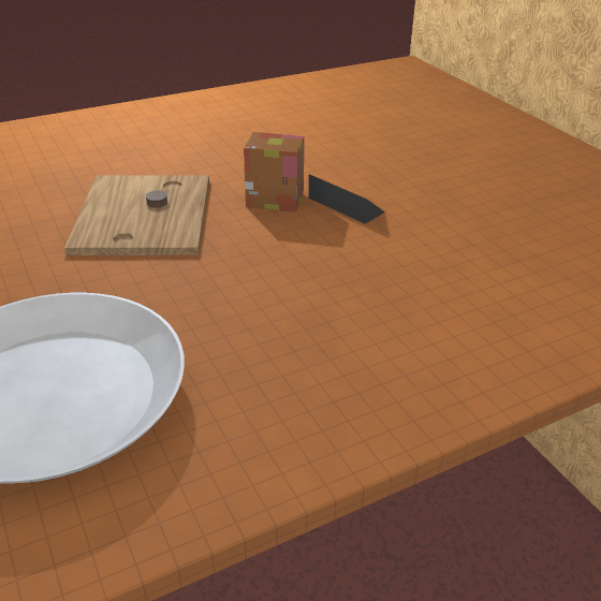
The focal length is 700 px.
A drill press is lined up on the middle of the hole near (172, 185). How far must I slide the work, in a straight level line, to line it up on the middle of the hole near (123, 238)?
16.1 cm
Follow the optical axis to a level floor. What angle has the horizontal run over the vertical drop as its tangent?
53°
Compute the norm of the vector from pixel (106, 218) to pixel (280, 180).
25.3 cm
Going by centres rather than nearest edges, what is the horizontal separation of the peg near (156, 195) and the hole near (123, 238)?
10.4 cm
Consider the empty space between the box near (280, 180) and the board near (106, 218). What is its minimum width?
6.0 cm
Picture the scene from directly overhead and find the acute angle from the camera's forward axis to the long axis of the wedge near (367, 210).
48°
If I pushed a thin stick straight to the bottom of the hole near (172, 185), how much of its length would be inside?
0.4 cm
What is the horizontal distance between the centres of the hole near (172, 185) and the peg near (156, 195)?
5.7 cm
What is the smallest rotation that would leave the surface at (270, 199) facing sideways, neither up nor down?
0°
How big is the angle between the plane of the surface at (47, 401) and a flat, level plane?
0°
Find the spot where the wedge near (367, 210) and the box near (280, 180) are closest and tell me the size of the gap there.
0.9 cm
